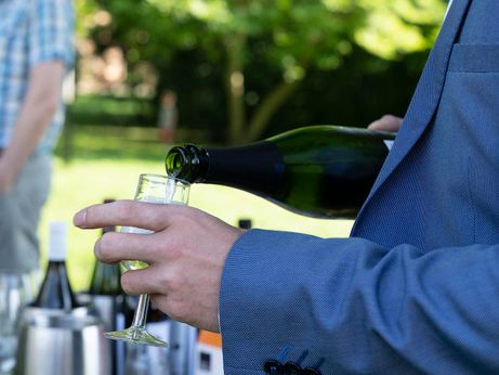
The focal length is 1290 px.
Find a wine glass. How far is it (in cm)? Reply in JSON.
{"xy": [148, 195], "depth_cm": 98.4}
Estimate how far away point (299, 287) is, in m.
0.916
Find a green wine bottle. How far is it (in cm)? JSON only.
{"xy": [293, 167], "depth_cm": 132.3}
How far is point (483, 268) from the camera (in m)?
0.889
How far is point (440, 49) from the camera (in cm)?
101.5
